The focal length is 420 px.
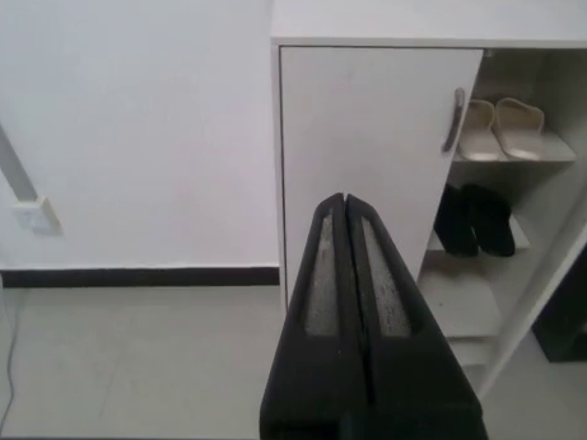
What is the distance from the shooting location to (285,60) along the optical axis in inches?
21.07

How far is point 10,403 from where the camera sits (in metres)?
1.045

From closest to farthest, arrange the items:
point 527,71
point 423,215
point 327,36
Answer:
point 327,36, point 423,215, point 527,71

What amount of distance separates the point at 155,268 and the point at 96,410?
38.7 centimetres

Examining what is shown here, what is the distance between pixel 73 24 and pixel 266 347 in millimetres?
856

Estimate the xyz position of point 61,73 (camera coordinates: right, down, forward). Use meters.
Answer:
(-0.464, -0.295, 0.862)

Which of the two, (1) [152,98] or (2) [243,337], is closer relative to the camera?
(1) [152,98]

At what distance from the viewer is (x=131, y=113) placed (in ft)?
3.014

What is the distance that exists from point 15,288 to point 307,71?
45.93 inches

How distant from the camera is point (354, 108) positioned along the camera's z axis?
1.924ft

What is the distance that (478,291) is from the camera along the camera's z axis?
1.096 meters

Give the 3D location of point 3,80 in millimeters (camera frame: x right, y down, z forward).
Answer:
(-585, -281, 871)

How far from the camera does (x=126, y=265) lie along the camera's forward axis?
4.034 feet

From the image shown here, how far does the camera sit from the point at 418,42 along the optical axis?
53.1 centimetres

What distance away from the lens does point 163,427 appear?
1.001 m

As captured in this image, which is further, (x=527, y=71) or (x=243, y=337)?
(x=243, y=337)

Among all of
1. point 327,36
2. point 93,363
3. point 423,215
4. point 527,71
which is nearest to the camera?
point 327,36

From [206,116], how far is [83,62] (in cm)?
25.4

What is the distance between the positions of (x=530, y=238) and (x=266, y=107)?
2.115 feet

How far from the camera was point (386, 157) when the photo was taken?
646 millimetres

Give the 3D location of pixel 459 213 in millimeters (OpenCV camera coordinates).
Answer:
(381, -16, 951)

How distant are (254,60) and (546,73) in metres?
0.603

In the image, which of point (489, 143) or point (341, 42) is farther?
point (489, 143)
